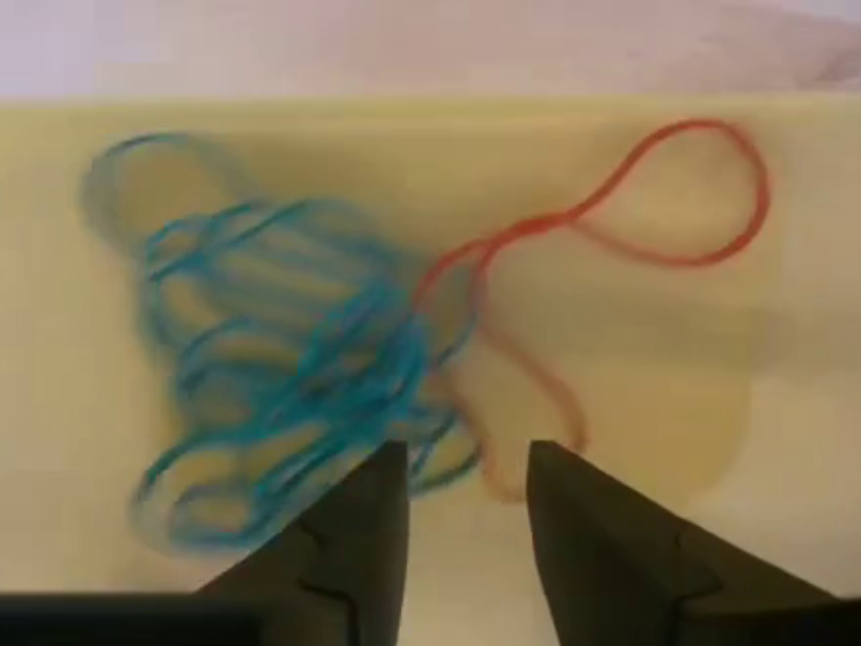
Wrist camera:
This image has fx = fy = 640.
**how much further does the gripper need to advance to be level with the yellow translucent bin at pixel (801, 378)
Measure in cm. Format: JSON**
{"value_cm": 6.9}

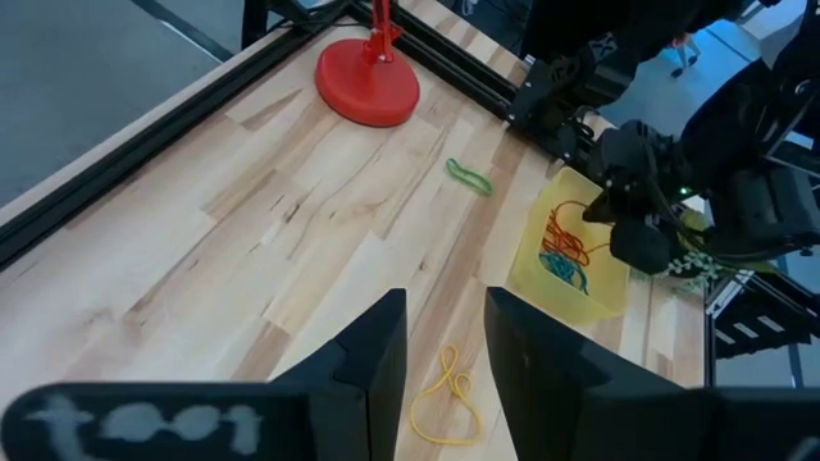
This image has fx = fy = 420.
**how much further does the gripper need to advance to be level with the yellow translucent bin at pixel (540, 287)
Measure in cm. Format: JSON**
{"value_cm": 35.2}

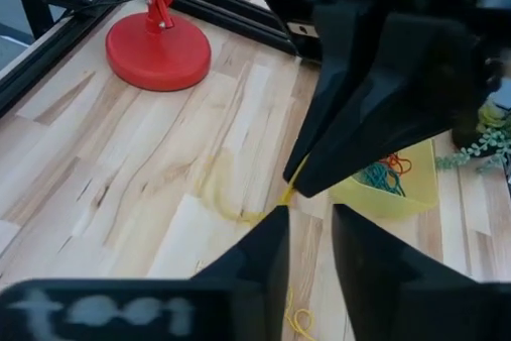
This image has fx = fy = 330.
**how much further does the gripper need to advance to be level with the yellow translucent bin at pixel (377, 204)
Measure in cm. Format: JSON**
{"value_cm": 28.0}

